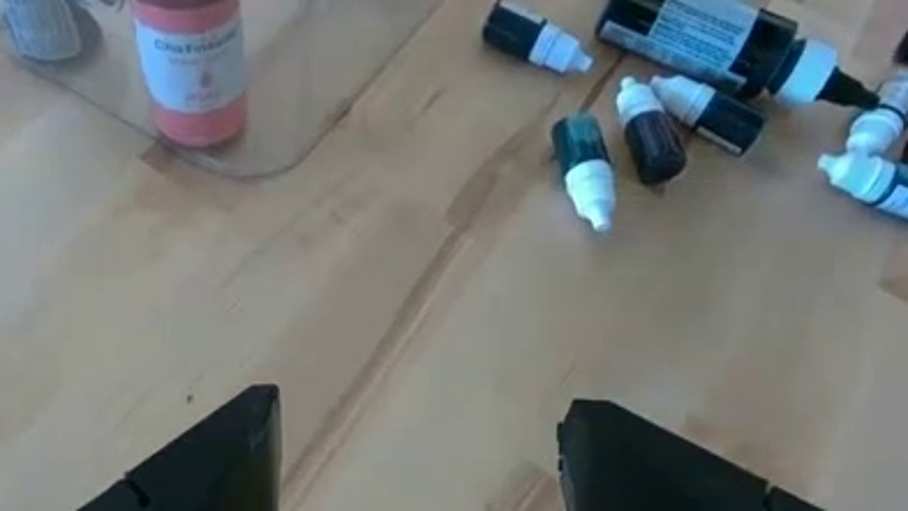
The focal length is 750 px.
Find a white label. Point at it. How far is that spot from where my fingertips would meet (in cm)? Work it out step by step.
Where the fingertips would meet: at (429, 422), depth: about 11.0 cm
White label: at (192, 61), depth: about 24.7 cm
Forward = object depth - fingertip depth = 24.7 - 11.0 = 13.7 cm
Right of the fingertips: about -6.5 cm
Down from the fingertips: about -9.5 cm
Straight-line distance = sqrt(forward^2 + right^2 + down^2) = sqrt(13.7^2 + (-6.5)^2 + (-9.5)^2) = 17.9 cm
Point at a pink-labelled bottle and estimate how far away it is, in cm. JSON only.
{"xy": [185, 3], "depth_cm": 22.5}
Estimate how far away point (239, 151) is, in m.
0.292
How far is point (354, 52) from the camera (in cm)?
32.3
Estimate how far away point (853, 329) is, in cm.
27.7
